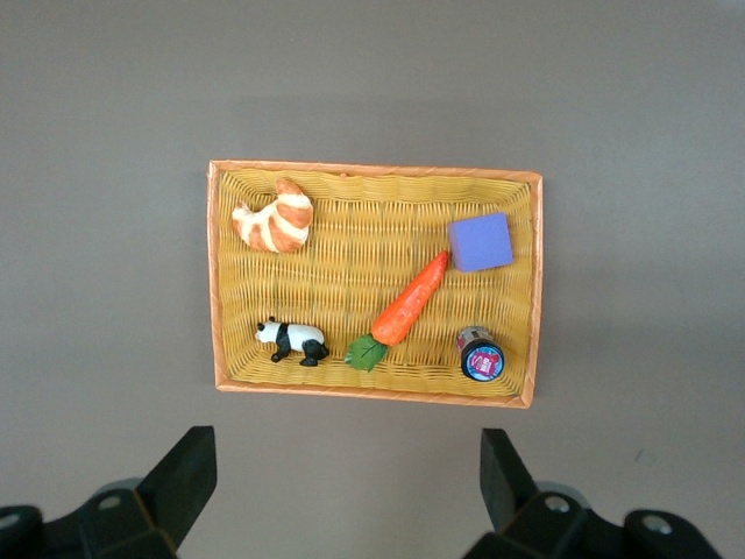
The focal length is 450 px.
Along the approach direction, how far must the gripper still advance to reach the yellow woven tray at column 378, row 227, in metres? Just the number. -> 0.437
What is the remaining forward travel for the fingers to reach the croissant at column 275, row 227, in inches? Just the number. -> 15.6
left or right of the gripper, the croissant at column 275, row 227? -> left
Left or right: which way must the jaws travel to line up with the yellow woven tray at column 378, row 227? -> right
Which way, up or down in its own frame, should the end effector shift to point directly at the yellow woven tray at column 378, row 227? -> up
